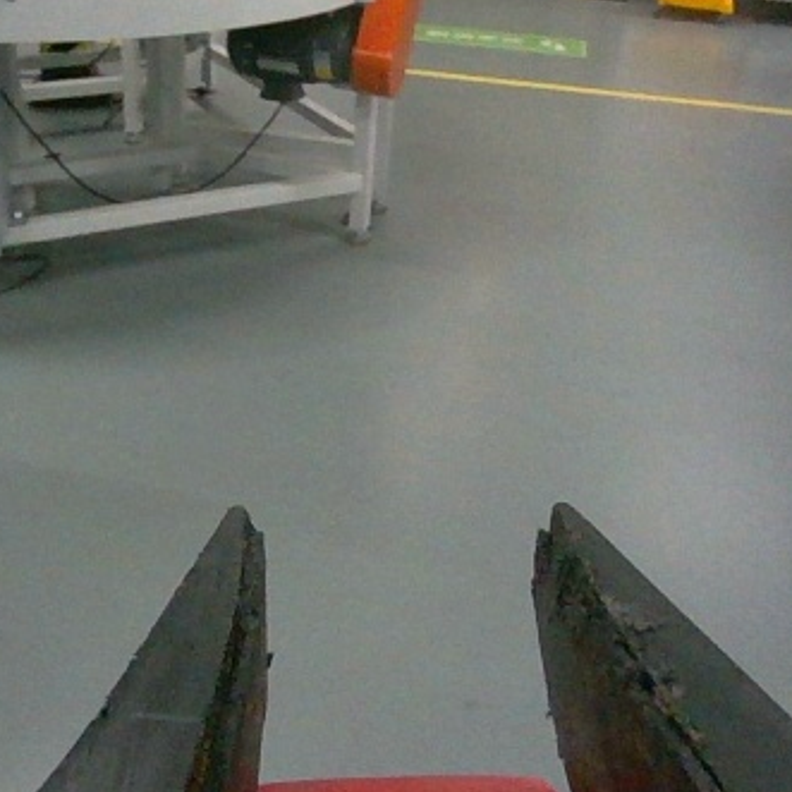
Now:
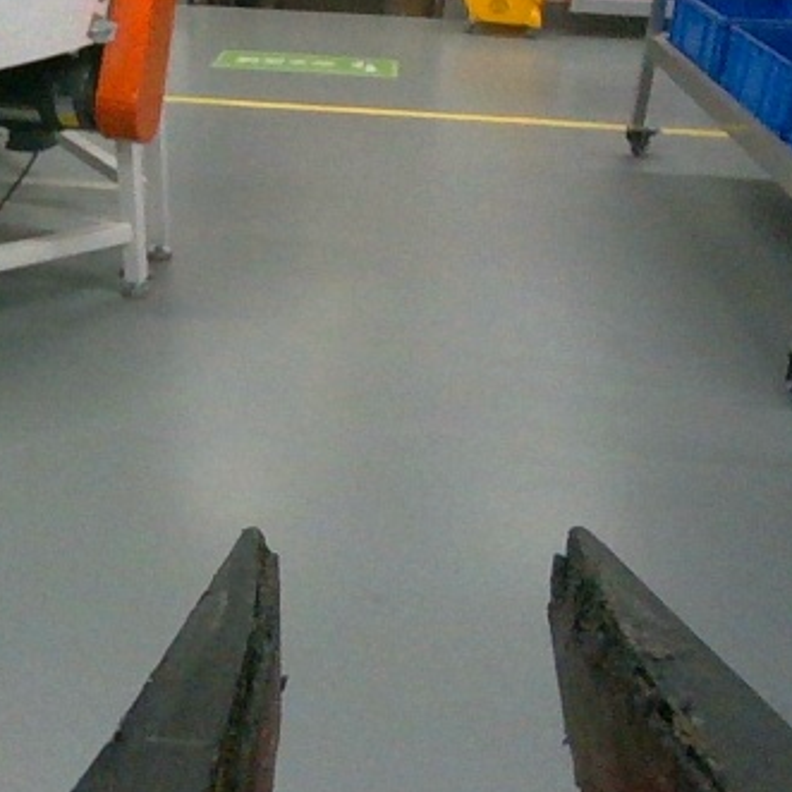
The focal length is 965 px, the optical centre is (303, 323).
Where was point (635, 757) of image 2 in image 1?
on the gripper
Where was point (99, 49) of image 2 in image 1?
[359, 8]
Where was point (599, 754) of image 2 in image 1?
on the gripper
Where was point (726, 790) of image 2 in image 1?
on the gripper
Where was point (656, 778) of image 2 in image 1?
on the gripper
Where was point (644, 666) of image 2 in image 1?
on the gripper
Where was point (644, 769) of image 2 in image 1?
on the gripper
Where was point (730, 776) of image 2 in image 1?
on the gripper
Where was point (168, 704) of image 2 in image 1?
on the gripper
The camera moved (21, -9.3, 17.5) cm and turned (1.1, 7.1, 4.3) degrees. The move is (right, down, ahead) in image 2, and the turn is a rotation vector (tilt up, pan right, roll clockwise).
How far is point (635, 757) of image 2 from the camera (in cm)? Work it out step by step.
Same point in image 1: it moves with the camera, so can't triangulate
Depth by eye: about 7.5 cm
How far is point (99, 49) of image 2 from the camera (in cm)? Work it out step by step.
Same point in image 1: (359, 8)
Lens distortion: small
Corrected for the turn = (359, 8) rotated by (-1.1, -7.1, -4.3) degrees = (216, 29)
Disparity in x = 216 - 99 = 117 px
Pixels from centre = 216 - 303 = -87 px
Depth = (focal length * move right - pixels from centre * move ahead) / disparity = (965 * 21 - (-87) * 17.5) / 117 = (20265 - (-1522.5)) / 117 = 21787.5 / 117 = 186.2 cm
